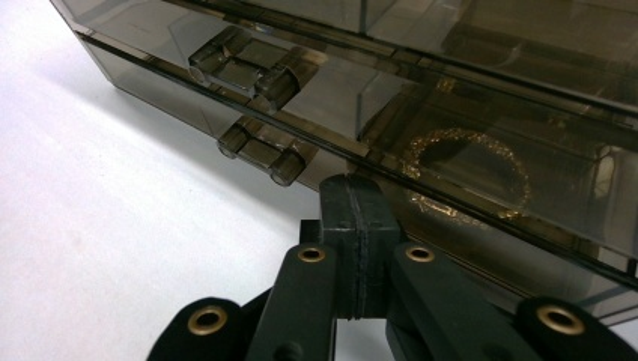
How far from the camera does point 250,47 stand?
91mm

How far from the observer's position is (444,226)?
8.3 centimetres

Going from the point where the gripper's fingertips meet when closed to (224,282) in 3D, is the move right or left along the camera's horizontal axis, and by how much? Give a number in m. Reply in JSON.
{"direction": "left", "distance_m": 0.042}

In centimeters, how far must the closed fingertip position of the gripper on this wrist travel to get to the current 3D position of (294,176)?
2.1

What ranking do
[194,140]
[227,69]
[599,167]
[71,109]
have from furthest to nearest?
1. [71,109]
2. [194,140]
3. [227,69]
4. [599,167]

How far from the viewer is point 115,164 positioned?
0.488 ft

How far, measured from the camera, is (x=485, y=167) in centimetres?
7.6

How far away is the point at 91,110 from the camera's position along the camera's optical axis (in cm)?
17.2

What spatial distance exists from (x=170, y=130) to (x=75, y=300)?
3.19 inches

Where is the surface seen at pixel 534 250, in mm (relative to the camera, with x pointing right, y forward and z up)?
(46, 69, -15)

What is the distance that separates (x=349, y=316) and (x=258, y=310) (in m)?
0.026

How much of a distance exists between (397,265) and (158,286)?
0.089 meters

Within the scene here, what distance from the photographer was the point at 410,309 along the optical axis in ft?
0.203

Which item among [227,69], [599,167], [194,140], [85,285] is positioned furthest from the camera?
[194,140]

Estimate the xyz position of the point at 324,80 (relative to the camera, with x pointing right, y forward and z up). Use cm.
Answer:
(0.2, 8.5, 2.6)

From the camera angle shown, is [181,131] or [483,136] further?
[181,131]

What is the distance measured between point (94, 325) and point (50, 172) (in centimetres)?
8.2

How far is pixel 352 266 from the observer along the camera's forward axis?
78 millimetres

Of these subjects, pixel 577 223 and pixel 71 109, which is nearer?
pixel 577 223

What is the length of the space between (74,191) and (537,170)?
170 millimetres

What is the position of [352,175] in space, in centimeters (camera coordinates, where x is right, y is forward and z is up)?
(1.0, 9.7, 0.2)

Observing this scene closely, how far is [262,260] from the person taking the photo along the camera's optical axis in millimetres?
117

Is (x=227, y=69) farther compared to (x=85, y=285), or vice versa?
(x=85, y=285)

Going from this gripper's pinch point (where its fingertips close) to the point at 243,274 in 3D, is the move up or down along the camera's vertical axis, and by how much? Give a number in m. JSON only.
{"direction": "down", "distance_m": 0.025}

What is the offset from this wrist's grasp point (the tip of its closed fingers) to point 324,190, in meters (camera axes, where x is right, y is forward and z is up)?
(-0.007, -0.019, 0.006)

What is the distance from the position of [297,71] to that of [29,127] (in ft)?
0.545

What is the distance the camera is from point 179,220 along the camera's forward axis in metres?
0.129
